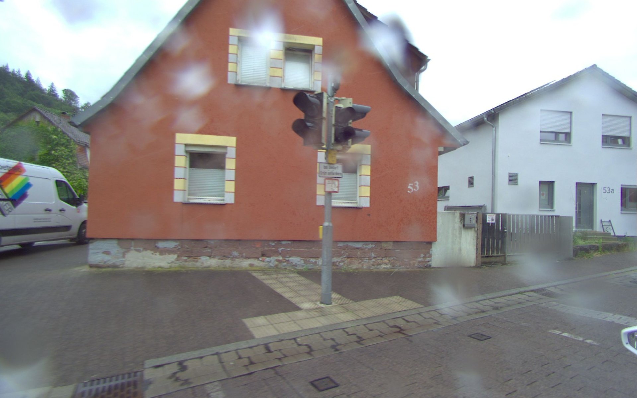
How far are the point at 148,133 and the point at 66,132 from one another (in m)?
29.9

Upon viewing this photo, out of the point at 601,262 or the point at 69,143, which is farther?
the point at 69,143

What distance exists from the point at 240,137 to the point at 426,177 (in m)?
4.42

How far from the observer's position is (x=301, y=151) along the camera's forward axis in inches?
288

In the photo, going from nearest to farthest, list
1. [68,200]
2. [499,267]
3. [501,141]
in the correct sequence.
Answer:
[499,267], [68,200], [501,141]

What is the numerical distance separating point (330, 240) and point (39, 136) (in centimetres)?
3365

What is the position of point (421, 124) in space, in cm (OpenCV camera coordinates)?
(239, -176, 775)

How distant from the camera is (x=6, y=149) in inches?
1124

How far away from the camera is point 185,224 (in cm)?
691

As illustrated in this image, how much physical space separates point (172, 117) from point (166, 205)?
1.78m

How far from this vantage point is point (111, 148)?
665 cm

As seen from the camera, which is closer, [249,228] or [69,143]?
[249,228]

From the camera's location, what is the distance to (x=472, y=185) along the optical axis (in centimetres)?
1603

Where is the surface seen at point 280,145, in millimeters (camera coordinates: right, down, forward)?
(-901, -1189, 7270)

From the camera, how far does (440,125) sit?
25.5 feet

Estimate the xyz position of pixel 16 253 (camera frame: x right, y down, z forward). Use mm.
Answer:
(-7937, 1295, 8521)

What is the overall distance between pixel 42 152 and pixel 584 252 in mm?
38228

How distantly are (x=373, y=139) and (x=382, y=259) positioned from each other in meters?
2.70

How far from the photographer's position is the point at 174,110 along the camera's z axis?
686 cm

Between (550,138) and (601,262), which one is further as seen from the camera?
(550,138)

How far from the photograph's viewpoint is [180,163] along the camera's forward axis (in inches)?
272

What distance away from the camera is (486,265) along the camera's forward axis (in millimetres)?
8392

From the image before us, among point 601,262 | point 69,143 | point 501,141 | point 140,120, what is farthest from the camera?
point 69,143
